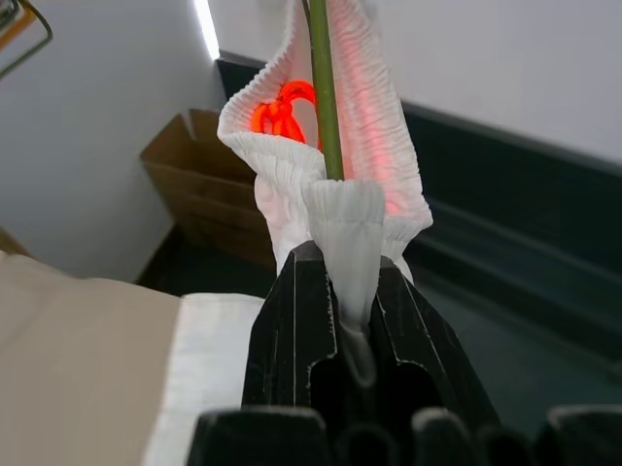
In this picture, how far from the camera is the waistband located at (350,218), in mm?
Approximately 69 mm.

Find the depth of the surface at (292,57). Give it in mm.
Approximately 143 mm.

What's the depth of the surface at (176,419) in this frame, in mm?
Approximately 318 mm.

Looking at this photo, what's the depth of the surface at (378,280), in mm?
Approximately 70 mm.

what depth is the surface at (322,308) at
Give it in mm.
Approximately 64 mm.

Tell me the distance between the camera and the surface at (300,107). Give it in mm.
Approximately 146 mm.

Along the viewing direction, how far away is the surface at (295,253), in mm?
Approximately 76 mm.

camera to the surface at (385,132) distance pls
Give it in mm.
Approximately 135 mm.

